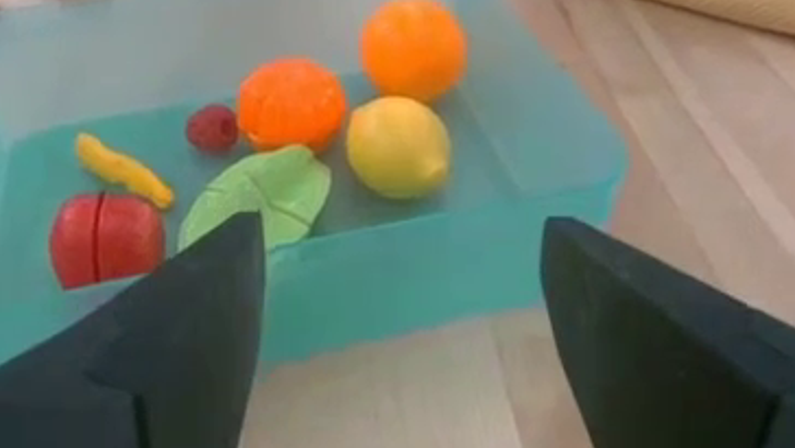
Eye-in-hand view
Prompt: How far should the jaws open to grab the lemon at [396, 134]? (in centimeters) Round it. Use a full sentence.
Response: To grasp the lemon at [396, 134], the gripper must open about 4 cm.

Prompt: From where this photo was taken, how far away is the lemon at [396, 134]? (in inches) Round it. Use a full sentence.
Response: Seen from the camera, the lemon at [396, 134] lies at a depth of 12 in.

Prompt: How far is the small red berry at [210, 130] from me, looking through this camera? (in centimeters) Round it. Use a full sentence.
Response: From the lens, the small red berry at [210, 130] is about 34 cm away.

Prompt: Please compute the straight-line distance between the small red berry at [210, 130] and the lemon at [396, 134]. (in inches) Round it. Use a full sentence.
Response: The segment joining the small red berry at [210, 130] and the lemon at [396, 134] has a length of 4 in.

